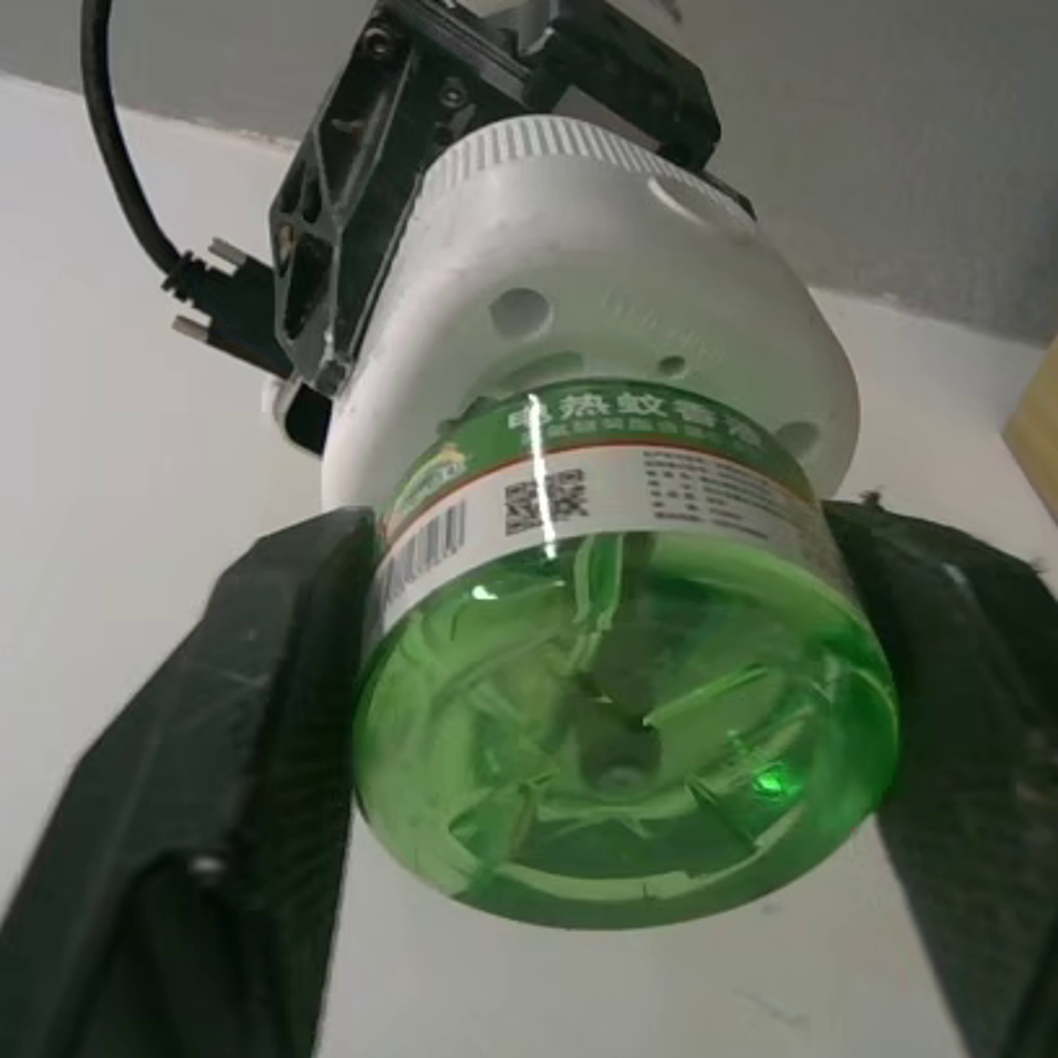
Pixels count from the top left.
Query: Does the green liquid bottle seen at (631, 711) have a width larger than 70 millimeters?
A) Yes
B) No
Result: B)
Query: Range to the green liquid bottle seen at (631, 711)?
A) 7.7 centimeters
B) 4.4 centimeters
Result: A)
